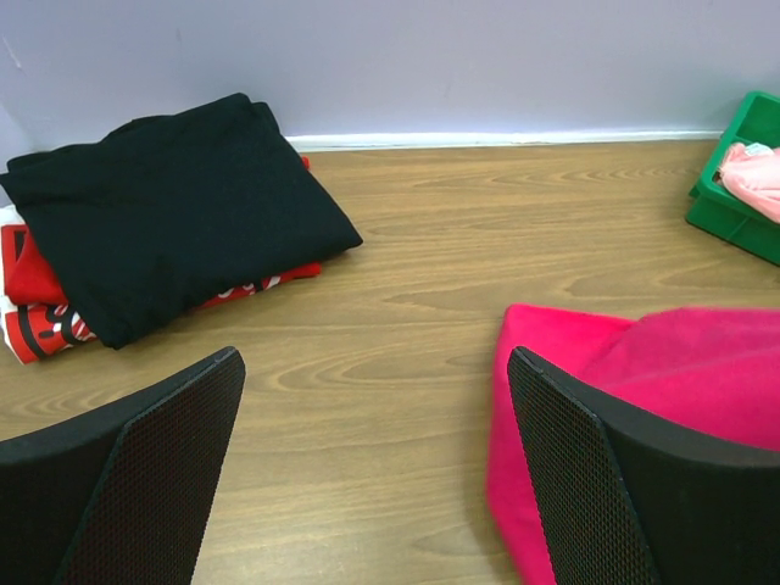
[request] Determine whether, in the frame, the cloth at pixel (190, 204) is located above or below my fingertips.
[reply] above
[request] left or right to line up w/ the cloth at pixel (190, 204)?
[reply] left
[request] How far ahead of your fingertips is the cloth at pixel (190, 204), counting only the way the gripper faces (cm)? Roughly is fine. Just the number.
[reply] 28
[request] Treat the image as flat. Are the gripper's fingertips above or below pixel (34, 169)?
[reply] below
